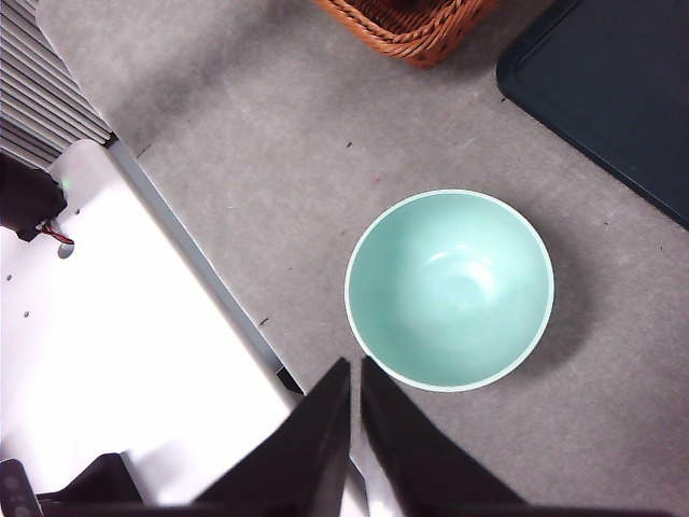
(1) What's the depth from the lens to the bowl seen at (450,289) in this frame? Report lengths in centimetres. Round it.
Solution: 33
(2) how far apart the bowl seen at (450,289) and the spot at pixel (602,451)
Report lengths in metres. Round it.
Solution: 0.13
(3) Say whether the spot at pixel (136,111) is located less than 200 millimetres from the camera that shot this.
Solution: no
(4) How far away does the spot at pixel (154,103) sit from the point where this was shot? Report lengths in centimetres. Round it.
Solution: 48
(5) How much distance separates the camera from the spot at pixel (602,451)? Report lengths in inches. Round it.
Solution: 11
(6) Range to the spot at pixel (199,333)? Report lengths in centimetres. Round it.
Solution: 38
